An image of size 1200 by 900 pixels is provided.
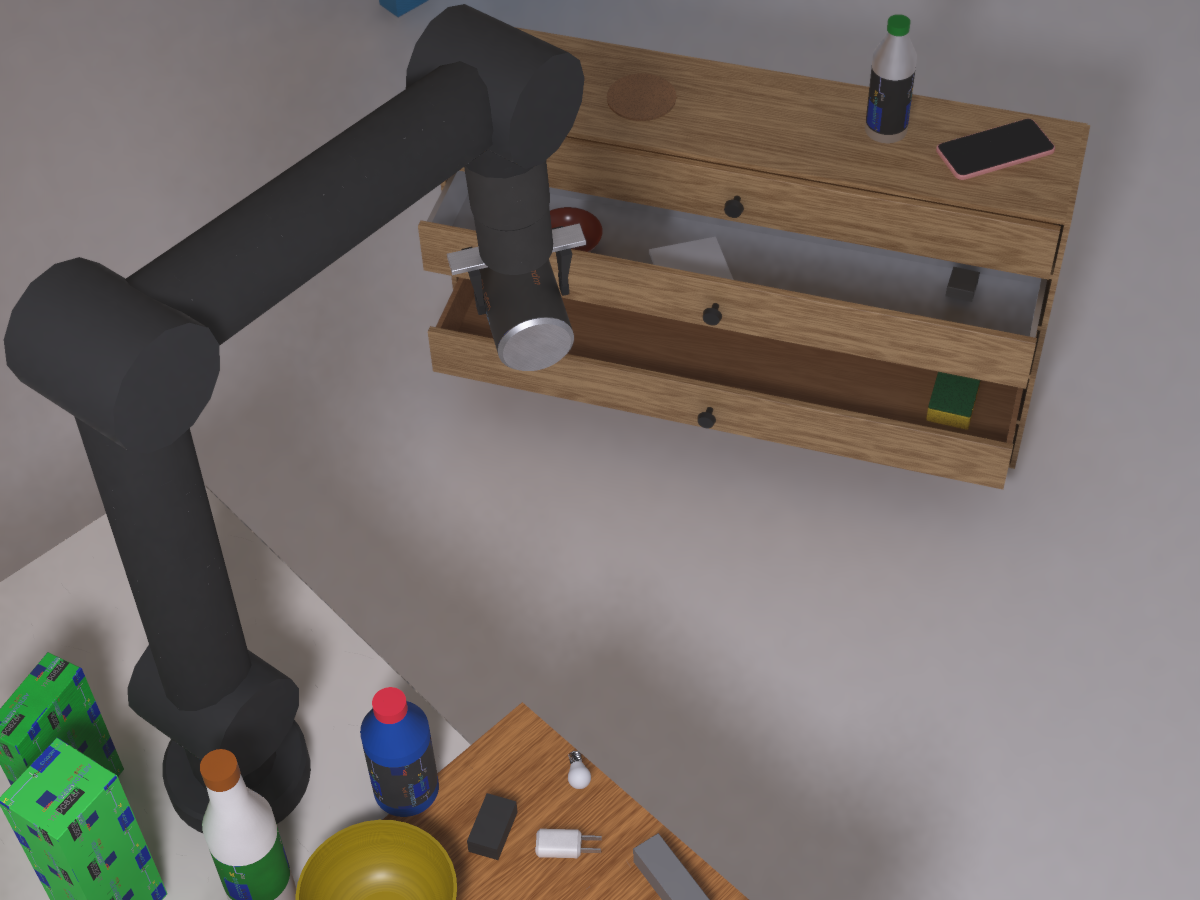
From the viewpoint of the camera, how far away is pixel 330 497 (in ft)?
9.644

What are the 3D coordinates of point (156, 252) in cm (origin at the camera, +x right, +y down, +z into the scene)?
(-76.3, -34.0, 329.2)

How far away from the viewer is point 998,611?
109.31 inches

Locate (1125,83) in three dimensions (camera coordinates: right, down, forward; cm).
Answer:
(96.6, -67.3, 351.8)

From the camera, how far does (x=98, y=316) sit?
4.340ft

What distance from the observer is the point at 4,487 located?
2.967 meters

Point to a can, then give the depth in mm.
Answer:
(527, 318), 1780 mm

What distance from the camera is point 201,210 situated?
335.7cm

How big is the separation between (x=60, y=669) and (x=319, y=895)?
30.3 centimetres

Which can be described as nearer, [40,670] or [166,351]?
[166,351]

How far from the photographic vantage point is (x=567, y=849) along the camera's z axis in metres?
1.736

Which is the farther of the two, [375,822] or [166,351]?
[375,822]

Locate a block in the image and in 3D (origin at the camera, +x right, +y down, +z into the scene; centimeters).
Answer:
[492, 826], at (-9.8, 34.3, 174.6)

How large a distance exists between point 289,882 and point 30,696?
11.00 inches

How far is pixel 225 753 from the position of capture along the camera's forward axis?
1559mm

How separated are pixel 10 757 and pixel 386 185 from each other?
2.006ft

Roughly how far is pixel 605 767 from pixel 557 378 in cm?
60.2

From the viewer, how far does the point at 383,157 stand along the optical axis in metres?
1.486

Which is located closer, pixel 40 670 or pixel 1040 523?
pixel 40 670
